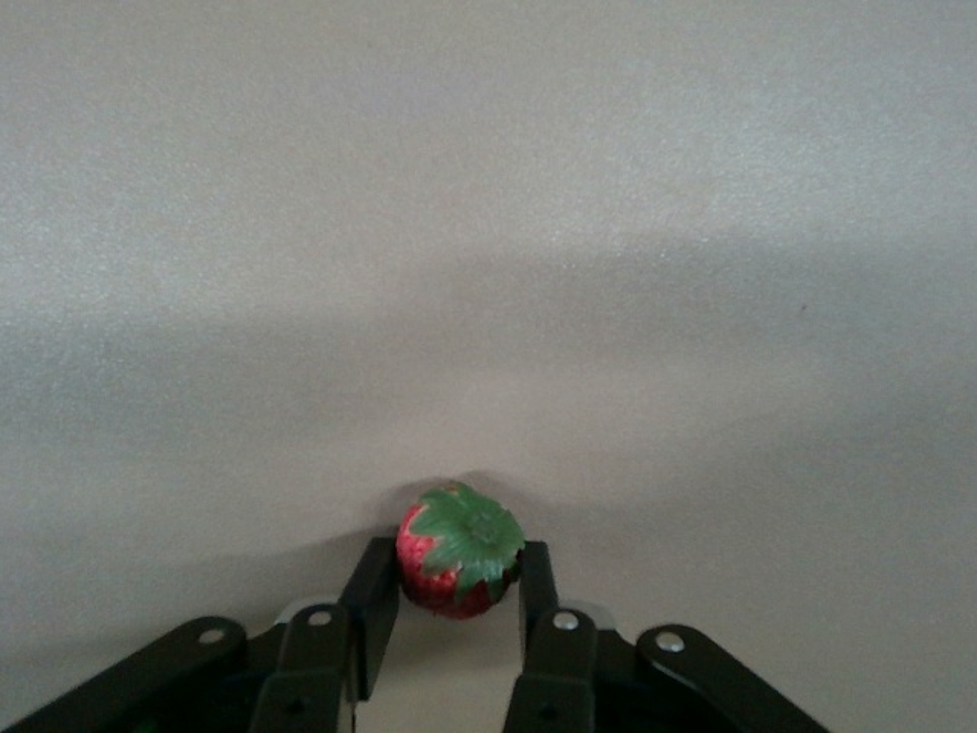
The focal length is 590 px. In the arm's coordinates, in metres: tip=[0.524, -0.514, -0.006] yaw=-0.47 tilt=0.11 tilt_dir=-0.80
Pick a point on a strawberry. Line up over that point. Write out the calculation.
Strawberry: pixel (460, 541)
Spot straight below the gripper: (456, 596)
Gap right in the picture ≈ 0.001 m
Gap up in the picture ≈ 0.024 m
Picture right, in the arm's axes = (cos(yaw), sin(yaw)) = (cos(-0.47), sin(-0.47)) = (0.892, -0.453)
Picture up, in the arm's axes = (-sin(yaw), cos(yaw)) = (0.453, 0.892)
Move = gap right × picture right + gap up × picture up = 0.001 × (0.892, -0.453) + 0.024 × (0.453, 0.892) = (0.012, 0.021) m
Goal = tip + move = (0.524, -0.514) + (0.012, 0.021) = (0.536, -0.493) m
Length of the move = √(0.012² + 0.021²) = 0.024 m
Lined up before the move (within 0.02 m)? 0.024 ≥ 0.02, so no
